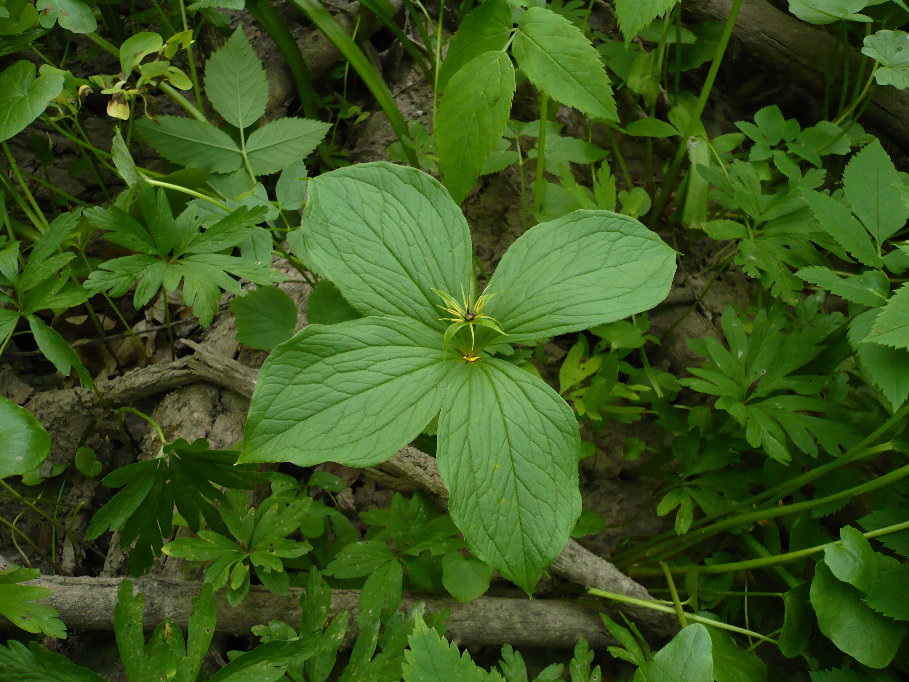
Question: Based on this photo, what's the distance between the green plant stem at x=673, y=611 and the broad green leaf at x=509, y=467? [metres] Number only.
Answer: 0.143

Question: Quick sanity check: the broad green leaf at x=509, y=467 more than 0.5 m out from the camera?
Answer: No

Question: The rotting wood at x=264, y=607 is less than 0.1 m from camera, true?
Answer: No

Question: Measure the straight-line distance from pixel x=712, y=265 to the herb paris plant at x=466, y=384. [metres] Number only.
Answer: 0.268

